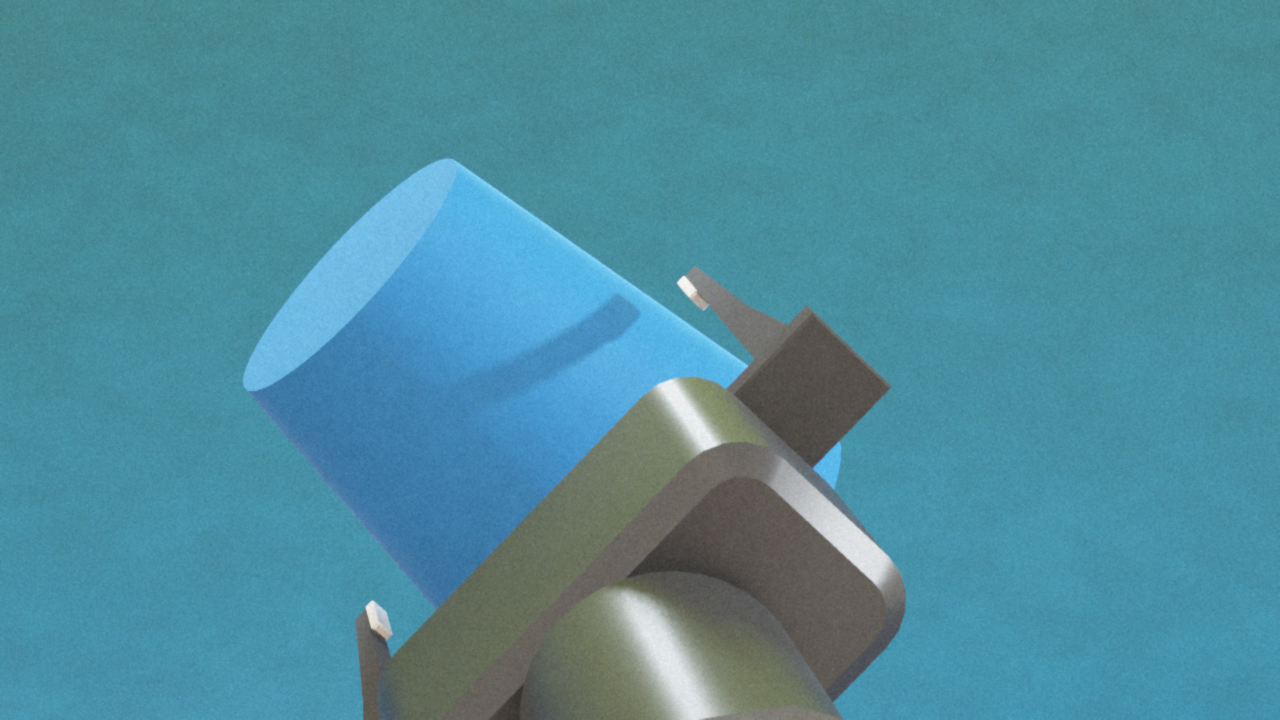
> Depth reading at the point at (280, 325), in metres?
approximately 0.64 meters
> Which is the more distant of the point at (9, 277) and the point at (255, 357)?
the point at (9, 277)
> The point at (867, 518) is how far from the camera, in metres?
approximately 2.38 meters
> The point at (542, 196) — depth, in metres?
approximately 2.69 meters
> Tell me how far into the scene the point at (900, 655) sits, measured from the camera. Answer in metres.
approximately 2.27 meters
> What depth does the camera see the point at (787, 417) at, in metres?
approximately 0.53 meters
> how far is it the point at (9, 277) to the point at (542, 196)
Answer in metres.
approximately 0.46 meters
